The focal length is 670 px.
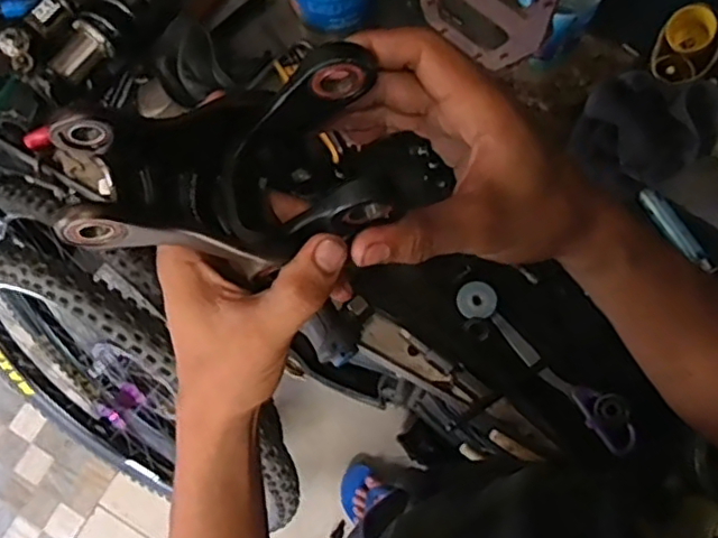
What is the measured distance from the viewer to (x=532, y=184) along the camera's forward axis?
30.8 centimetres

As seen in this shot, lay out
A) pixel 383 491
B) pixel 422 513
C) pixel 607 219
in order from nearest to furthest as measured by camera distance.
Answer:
pixel 607 219 < pixel 422 513 < pixel 383 491

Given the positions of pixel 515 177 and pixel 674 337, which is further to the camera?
pixel 674 337

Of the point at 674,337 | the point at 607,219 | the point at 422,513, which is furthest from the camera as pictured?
the point at 422,513

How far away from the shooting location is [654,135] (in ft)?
1.995

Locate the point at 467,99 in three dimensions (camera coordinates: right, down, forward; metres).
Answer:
(0.049, -0.077, 0.302)

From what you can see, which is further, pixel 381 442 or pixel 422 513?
pixel 381 442

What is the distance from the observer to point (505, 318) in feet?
2.056

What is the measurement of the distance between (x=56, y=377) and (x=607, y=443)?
1152 mm

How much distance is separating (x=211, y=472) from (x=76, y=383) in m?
1.187

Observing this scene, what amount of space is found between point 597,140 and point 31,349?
1183 mm

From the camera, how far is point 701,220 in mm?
665

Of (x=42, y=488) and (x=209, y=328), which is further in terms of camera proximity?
(x=42, y=488)

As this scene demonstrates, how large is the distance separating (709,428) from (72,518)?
1367mm

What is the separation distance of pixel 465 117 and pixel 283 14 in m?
0.492

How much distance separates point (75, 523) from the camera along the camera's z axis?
141.2 centimetres

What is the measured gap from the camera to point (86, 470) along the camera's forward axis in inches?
56.67

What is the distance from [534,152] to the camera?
0.305 metres

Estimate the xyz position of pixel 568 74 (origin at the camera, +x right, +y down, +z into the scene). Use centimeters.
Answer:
(21.8, -20.3, 69.5)

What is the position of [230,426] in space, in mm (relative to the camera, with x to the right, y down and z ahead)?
(-64, 79, 333)

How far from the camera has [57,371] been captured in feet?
4.506

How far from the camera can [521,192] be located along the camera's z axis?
308 millimetres

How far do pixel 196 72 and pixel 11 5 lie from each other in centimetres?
23.3
